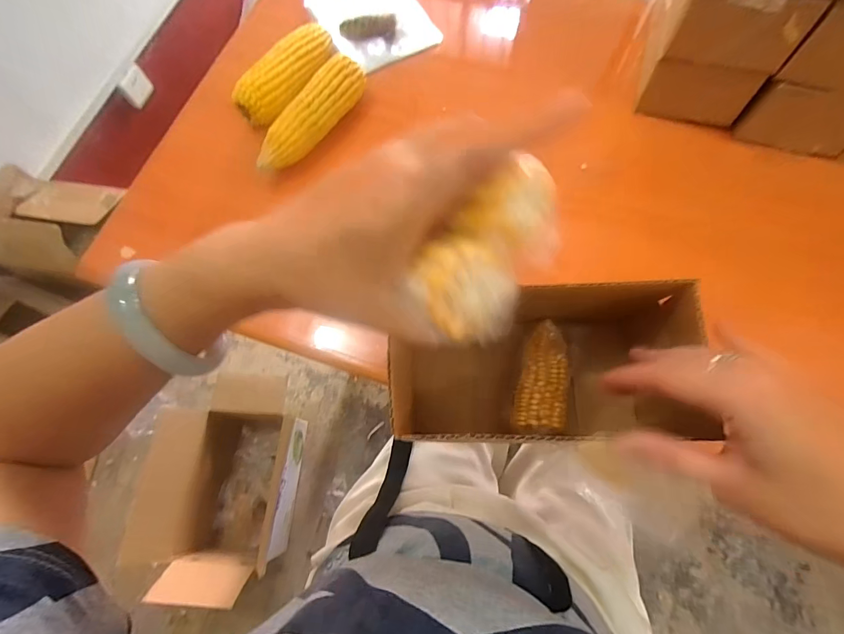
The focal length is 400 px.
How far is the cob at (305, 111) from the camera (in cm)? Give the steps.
Endpoints: (358, 63), (265, 170)
Actual span ≈ 16.4 cm
Span in the image = √((358 - 265)² + (170 - 63)²) = 142 px
Depth = focal length · actual span / span in the image = 400 · 16.4 / 142 = 46.2 cm
